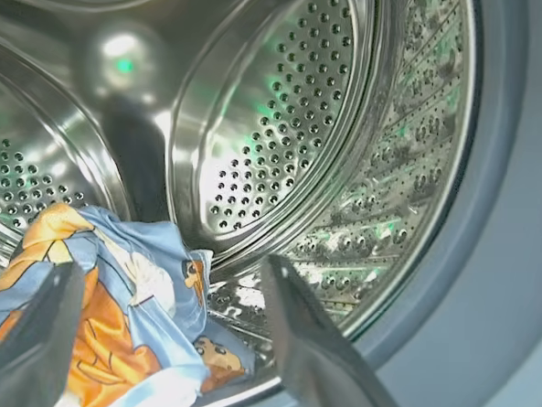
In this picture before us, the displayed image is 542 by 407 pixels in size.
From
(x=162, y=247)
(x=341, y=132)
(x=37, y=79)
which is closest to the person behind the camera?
(x=162, y=247)

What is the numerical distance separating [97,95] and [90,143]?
0.048 m

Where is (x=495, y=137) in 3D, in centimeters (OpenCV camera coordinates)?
(8.1, -2.4, 17.9)

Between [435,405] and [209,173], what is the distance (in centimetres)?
34.5

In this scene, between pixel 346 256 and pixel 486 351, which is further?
pixel 346 256

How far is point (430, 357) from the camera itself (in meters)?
0.179

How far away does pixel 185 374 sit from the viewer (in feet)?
0.773

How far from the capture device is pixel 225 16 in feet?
1.349

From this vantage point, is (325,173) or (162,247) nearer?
(162,247)

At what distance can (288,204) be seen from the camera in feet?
1.692

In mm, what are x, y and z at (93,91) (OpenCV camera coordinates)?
(-171, -108, 407)

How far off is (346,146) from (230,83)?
0.465 ft

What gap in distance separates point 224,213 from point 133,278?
24.3 cm

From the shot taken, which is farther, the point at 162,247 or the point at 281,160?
the point at 281,160

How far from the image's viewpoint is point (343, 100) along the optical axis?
1.604ft

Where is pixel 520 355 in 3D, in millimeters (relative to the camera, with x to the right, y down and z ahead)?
(74, 45, 149)

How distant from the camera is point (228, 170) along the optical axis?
0.483 m

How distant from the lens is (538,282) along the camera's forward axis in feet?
0.491

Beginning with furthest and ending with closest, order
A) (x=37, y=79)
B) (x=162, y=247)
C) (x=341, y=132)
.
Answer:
1. (x=341, y=132)
2. (x=37, y=79)
3. (x=162, y=247)

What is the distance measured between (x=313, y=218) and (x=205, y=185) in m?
0.123

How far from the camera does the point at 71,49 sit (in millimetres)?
388

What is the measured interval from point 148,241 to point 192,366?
9.0cm

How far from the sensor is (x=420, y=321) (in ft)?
0.629
